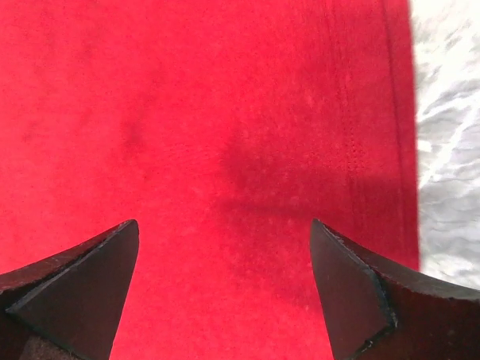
Left or right of the claw is the hem located at 362,143?
a) left b) right
Answer: b
how far forward along the gripper's axis is the hem located at 362,143 relative to the finger tips
a) 1.6 inches b) 2.8 inches c) 4.8 inches d) 0.9 inches
Answer: a
